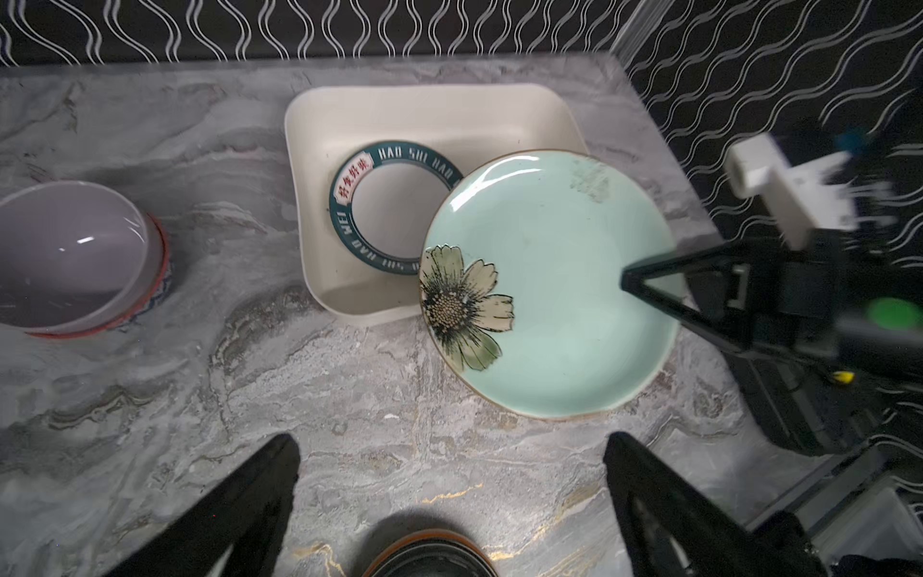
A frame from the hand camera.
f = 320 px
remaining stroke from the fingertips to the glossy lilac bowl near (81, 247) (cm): 20.9
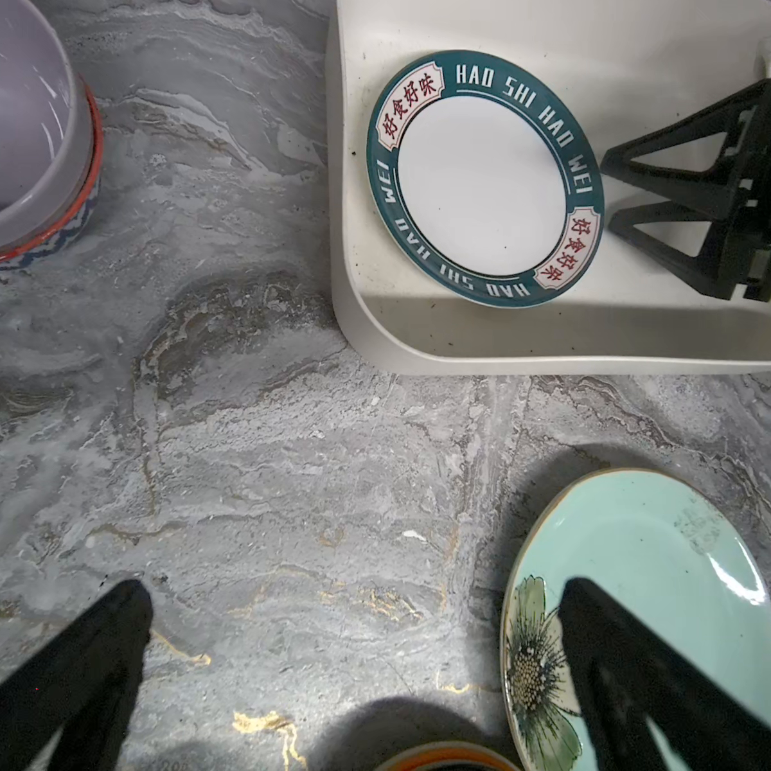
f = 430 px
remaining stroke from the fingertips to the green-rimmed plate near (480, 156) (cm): 29.2
